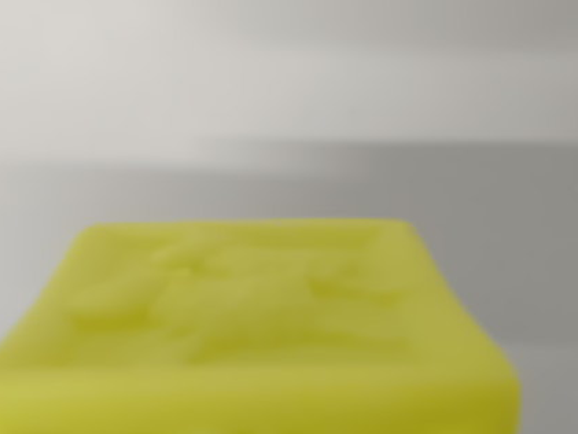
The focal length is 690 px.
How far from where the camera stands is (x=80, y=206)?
0.619 ft

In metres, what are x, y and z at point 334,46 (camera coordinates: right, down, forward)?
(0.012, -0.044, 0.181)

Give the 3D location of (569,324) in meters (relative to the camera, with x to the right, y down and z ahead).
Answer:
(0.080, 0.031, 0.206)

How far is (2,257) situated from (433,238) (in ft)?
0.40

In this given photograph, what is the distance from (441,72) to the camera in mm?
184

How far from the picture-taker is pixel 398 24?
0.591ft

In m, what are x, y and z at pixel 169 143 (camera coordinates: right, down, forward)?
(-0.032, -0.020, 0.185)

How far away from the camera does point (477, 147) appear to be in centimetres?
19.0

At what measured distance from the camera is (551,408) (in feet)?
0.70

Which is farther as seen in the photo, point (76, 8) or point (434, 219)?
point (434, 219)

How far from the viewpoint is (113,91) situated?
0.18 meters

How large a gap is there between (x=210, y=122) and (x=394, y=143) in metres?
0.05

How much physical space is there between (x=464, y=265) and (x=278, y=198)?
5.6 cm

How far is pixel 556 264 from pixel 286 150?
8.3 centimetres

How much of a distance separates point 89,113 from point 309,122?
0.192ft

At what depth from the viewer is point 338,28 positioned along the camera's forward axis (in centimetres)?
18.0

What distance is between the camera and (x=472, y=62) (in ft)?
0.60

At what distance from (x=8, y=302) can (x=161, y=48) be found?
0.277ft

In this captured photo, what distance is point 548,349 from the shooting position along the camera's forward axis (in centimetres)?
20.8
